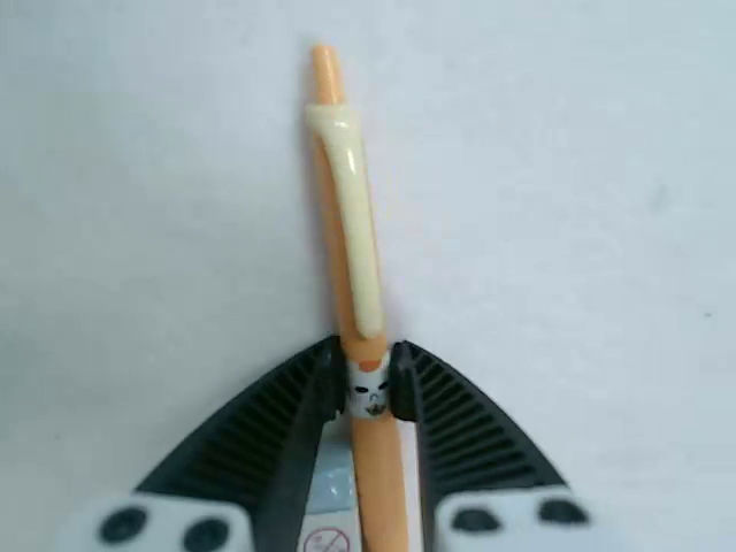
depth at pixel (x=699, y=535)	7 inches
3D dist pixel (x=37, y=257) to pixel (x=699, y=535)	9 inches
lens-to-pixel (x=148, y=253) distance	5 inches
